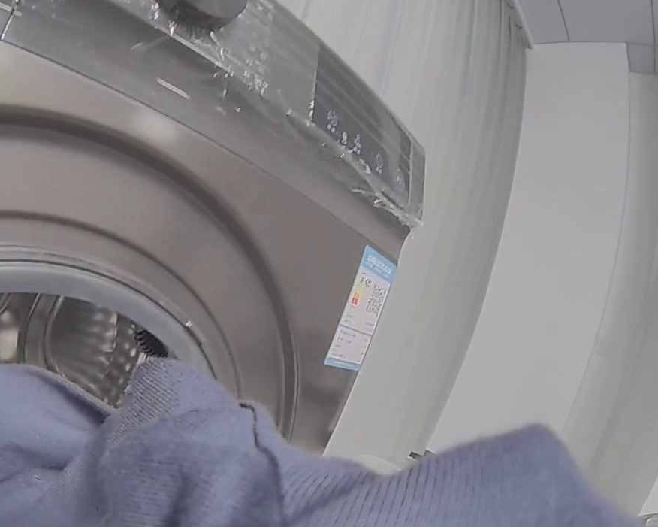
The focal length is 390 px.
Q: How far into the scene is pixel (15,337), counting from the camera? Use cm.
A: Looks like 35.9 centimetres.
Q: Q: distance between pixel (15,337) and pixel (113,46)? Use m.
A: roughly 0.390 metres
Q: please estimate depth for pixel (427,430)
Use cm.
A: 226.2 centimetres or so.
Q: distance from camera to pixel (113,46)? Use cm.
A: Maybe 16.3 centimetres.
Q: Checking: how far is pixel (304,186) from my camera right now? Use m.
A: Around 0.282 metres.
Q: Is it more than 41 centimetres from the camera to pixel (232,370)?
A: No.
